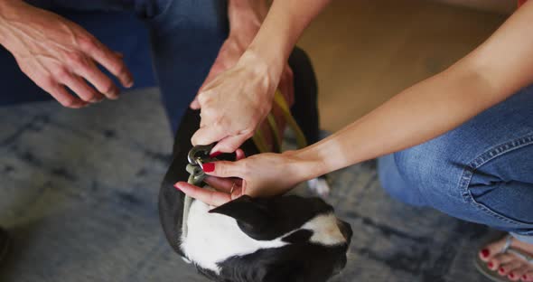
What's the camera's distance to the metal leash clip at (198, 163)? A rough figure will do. 94 cm
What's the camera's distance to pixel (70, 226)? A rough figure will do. 129 cm
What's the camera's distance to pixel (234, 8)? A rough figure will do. 114 cm
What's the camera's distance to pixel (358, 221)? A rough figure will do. 126 cm
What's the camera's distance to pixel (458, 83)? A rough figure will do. 86 cm
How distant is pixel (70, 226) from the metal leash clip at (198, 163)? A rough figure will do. 46 cm
